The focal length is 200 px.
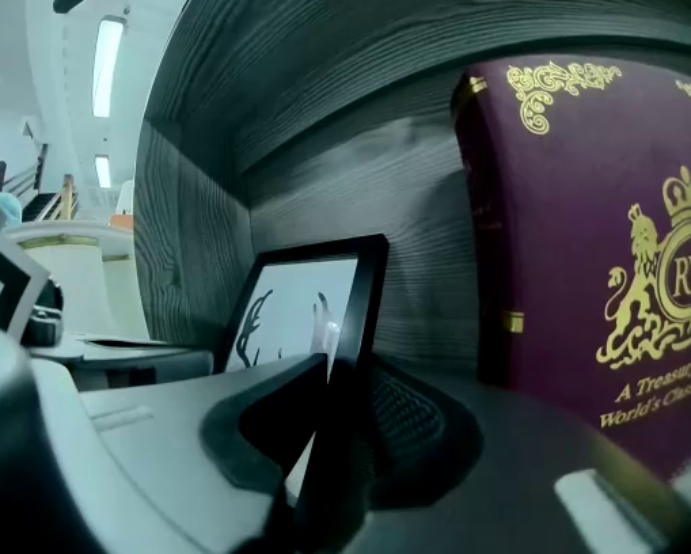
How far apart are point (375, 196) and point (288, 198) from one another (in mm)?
98

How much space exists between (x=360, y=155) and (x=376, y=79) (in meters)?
0.059

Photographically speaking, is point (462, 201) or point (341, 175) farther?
point (341, 175)

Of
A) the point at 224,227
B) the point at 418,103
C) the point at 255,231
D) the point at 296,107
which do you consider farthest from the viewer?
the point at 255,231

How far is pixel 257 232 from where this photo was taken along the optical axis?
0.235 metres

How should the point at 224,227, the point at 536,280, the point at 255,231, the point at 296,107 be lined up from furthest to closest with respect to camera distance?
1. the point at 255,231
2. the point at 224,227
3. the point at 296,107
4. the point at 536,280

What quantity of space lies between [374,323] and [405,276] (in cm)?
4.4

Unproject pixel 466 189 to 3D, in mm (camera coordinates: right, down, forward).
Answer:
(73, -52, 107)

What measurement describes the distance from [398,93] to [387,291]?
147mm

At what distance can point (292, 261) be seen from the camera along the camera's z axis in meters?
0.152

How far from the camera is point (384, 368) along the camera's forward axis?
3.65 inches

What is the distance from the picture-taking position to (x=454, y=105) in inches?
2.44

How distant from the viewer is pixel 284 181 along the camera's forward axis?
0.638ft

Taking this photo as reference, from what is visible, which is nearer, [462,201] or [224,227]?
[462,201]

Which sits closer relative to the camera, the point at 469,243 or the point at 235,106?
the point at 469,243

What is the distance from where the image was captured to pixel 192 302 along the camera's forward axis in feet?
0.601

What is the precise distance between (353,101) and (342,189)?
71mm

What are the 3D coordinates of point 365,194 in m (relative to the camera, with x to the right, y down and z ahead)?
(0.015, -0.062, 0.146)

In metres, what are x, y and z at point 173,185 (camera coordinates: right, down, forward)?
(-0.178, -0.091, 0.162)

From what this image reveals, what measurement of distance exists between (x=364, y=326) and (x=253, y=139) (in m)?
0.231

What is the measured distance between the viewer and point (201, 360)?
4.70 inches

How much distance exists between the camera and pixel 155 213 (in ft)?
0.495

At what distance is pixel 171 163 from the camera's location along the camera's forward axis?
0.513ft
